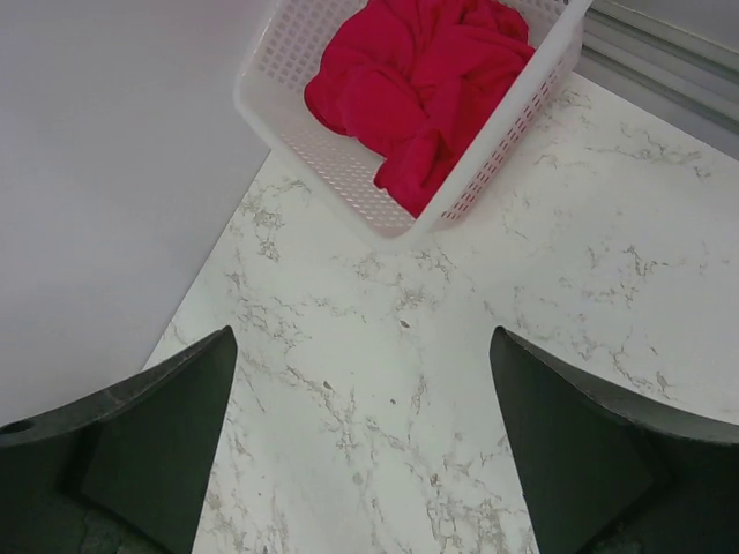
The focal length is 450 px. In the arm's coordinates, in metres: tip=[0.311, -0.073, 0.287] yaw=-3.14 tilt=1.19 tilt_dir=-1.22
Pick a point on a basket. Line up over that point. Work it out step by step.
Basket: pixel (335, 164)
Going straight down, the gripper lands at: (586, 355)
Gap right in the image ≈ -0.206 m
Gap up in the image ≈ 0.199 m
Image right, in the arm's axes = (cos(yaw), sin(yaw)) = (cos(-3.14), sin(-3.14)) = (-1.000, -0.002)
Image up, in the arm's axes = (-sin(yaw), cos(yaw)) = (0.002, -1.000)
Move = gap right * image right + gap up * image up = -0.206 * (-1.000, -0.002) + 0.199 * (0.002, -1.000) = (0.206, -0.199) m
Target = tip + move = (0.311, -0.073) + (0.206, -0.199) = (0.517, -0.272) m
Length of the move = sqrt(0.206^2 + (-0.199)^2) = 0.286 m
Lined up already (within 0.02 m)? 0.286 >= 0.02, so no
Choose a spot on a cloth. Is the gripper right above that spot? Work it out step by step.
Cloth: pixel (417, 72)
Going straight down, the gripper lands at: (586, 355)
Gap right in the image ≈ -0.117 m
Gap up in the image ≈ 0.279 m
Image right, in the arm's axes = (cos(yaw), sin(yaw)) = (cos(-3.14), sin(-3.14)) = (-1.000, -0.002)
Image up, in the arm's axes = (-sin(yaw), cos(yaw)) = (0.002, -1.000)
Move = gap right * image right + gap up * image up = -0.117 * (-1.000, -0.002) + 0.279 * (0.002, -1.000) = (0.118, -0.279) m
Target = tip + move = (0.311, -0.073) + (0.118, -0.279) = (0.429, -0.352) m
Length of the move = sqrt(0.118^2 + (-0.279)^2) = 0.303 m
Lined up (within 0.02 m)? 0.303 >= 0.02, so no
